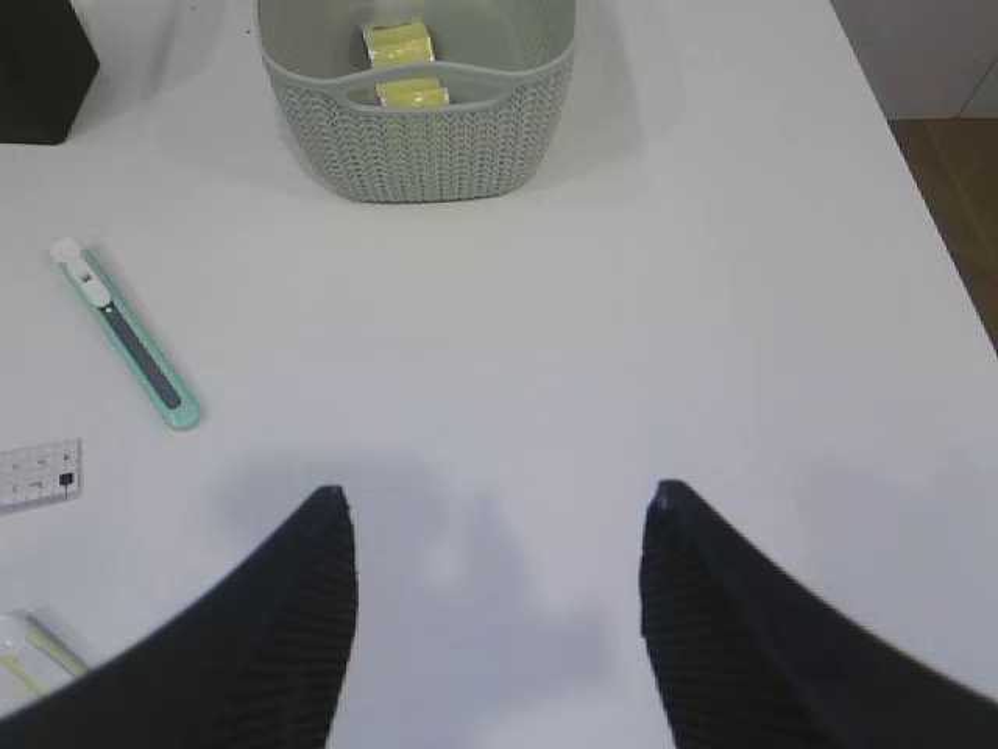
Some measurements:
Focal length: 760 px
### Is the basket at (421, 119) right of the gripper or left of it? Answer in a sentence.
I'd say left.

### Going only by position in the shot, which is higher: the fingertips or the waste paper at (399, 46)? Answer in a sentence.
The waste paper at (399, 46) is higher in the shot.

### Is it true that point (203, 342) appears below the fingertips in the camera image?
No.

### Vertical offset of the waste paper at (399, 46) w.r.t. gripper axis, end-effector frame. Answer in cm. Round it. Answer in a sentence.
Offset is 5 cm up.

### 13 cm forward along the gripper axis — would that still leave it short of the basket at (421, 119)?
yes

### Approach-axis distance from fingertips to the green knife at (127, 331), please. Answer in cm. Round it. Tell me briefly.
Approx. 24 cm.

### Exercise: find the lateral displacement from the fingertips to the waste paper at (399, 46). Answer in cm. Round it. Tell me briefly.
Should be 5 cm to the left.

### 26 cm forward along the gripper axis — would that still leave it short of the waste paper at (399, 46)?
yes

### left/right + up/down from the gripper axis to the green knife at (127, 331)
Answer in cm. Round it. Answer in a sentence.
Shift 17 cm to the left and 7 cm down.

